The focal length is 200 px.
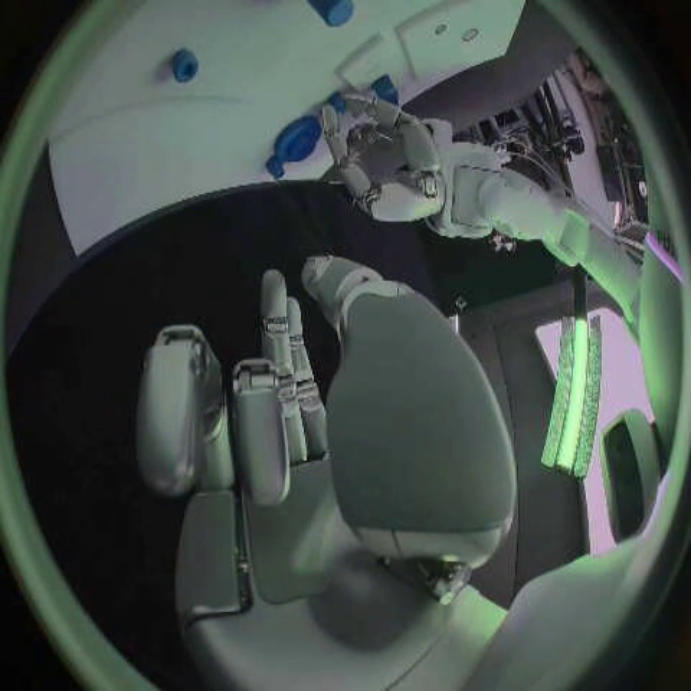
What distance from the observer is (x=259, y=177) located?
0.22 metres

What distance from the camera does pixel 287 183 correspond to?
289 mm

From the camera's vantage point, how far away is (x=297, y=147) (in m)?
0.18

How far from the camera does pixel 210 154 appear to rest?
12.3cm

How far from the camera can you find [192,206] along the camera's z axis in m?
0.16

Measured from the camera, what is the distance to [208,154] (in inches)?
4.72

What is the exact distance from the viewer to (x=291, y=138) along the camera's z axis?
0.17 meters
